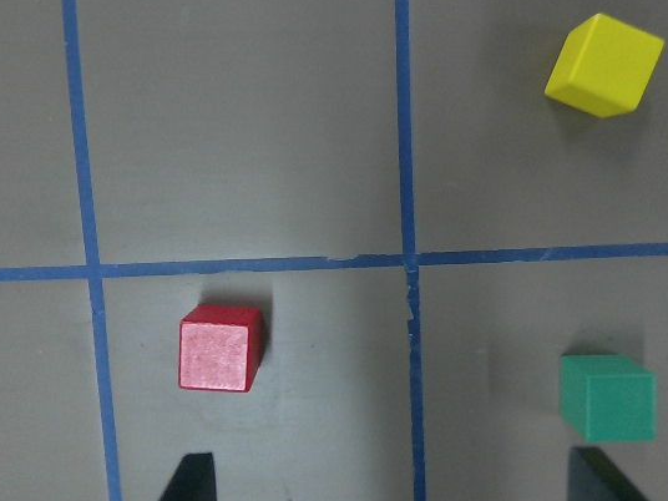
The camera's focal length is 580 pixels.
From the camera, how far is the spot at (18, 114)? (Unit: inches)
16.7in
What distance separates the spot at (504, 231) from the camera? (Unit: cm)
43.4cm
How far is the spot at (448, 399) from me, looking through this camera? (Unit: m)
0.449m
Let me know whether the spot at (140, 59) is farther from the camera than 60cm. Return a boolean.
False
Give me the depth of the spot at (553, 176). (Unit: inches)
16.9in
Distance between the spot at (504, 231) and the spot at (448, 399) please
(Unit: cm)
13.7cm
